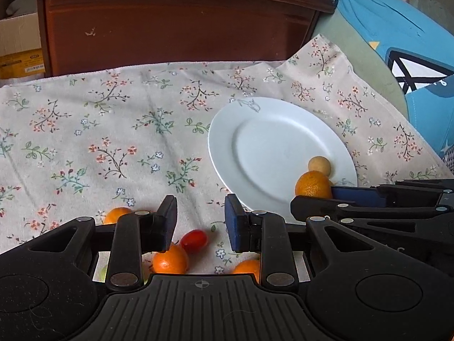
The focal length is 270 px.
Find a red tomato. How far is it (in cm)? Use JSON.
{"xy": [193, 241], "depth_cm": 22.1}
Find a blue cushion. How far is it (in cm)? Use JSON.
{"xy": [417, 43], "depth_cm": 26.8}
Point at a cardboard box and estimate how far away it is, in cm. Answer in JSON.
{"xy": [12, 43], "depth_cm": 38.1}
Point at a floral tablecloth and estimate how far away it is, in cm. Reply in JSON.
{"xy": [94, 140], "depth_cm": 29.2}
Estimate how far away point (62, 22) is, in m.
0.297
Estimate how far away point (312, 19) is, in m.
0.428
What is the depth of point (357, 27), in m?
0.364
